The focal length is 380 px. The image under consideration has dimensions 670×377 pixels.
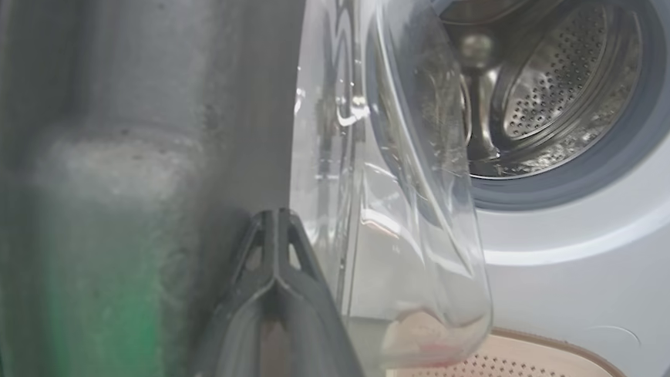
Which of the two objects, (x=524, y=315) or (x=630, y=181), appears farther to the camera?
(x=524, y=315)

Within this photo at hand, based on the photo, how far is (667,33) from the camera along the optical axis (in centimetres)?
44.9

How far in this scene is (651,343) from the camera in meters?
0.616

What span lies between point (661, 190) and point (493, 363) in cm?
33.0

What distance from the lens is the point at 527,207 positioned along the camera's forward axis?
22.33 inches

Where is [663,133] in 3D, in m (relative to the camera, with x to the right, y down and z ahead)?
(0.394, -0.066, 0.497)

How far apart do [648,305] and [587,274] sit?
4.13 inches

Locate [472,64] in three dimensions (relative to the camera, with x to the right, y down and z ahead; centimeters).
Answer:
(28.8, -26.3, 85.3)

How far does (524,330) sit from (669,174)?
0.982ft

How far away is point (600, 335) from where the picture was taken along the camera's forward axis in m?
0.625

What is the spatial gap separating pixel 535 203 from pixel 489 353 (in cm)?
23.7

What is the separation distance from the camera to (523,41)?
814 mm

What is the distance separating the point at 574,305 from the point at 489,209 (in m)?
0.203

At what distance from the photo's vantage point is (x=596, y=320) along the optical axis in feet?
2.011

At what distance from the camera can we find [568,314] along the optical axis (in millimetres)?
615

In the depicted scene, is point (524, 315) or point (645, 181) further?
point (524, 315)

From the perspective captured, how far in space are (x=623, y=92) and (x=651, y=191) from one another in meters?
0.134

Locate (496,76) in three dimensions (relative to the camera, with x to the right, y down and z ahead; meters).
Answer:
(0.336, -0.236, 0.853)

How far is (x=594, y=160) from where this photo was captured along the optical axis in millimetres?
541

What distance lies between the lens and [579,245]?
574mm
